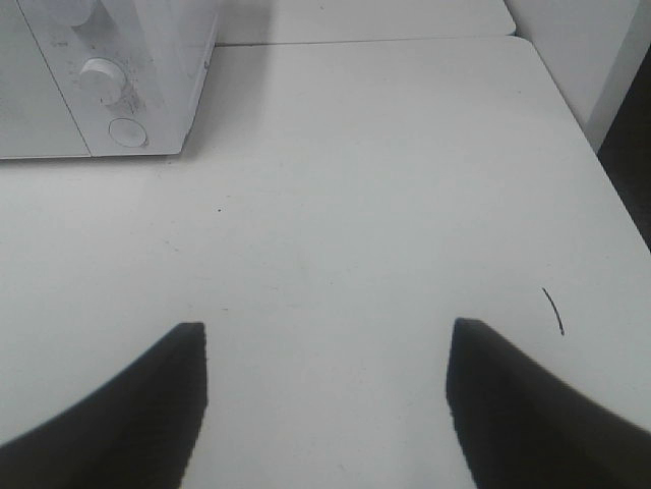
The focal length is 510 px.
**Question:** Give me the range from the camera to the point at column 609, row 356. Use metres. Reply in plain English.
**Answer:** Around 0.384 m.

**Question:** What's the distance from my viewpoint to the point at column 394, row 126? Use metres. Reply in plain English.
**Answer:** Estimated at 0.571 m.

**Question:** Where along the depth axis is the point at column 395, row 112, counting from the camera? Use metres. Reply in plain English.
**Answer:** I'd say 0.590 m.

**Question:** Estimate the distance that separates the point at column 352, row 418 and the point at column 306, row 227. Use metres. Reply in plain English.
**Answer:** Straight line: 0.181 m.

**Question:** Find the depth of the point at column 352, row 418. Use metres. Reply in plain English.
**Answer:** Maybe 0.358 m.

